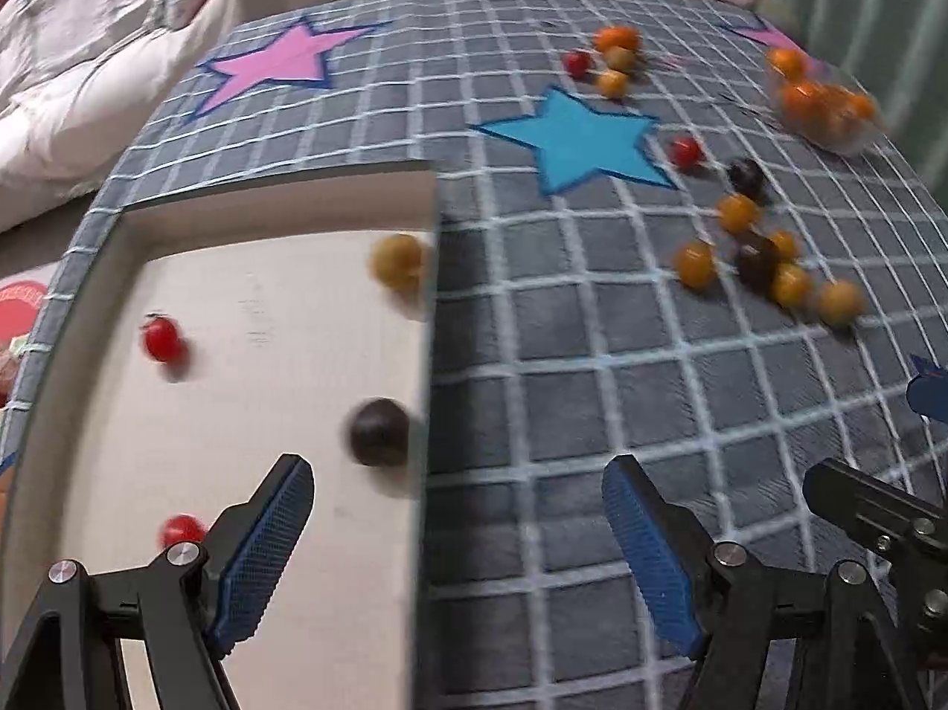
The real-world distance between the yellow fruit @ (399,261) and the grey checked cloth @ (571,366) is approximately 85 millimeters.
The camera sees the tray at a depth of 231 millimeters.
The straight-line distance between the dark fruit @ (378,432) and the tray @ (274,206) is 150 millimeters.
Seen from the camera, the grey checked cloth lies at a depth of 187 millimeters.
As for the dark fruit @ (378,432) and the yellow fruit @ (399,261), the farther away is the yellow fruit.
